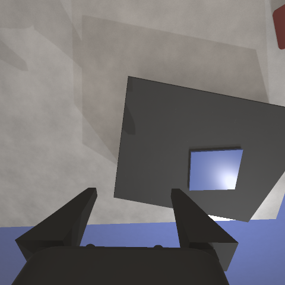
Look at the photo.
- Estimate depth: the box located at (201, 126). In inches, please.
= 5.9
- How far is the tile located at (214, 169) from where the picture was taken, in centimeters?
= 16.6
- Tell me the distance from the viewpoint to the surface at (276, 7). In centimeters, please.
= 16.1
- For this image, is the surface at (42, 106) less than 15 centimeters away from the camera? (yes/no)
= no
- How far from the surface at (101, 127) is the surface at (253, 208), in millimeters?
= 259
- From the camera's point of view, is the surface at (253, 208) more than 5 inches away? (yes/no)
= yes
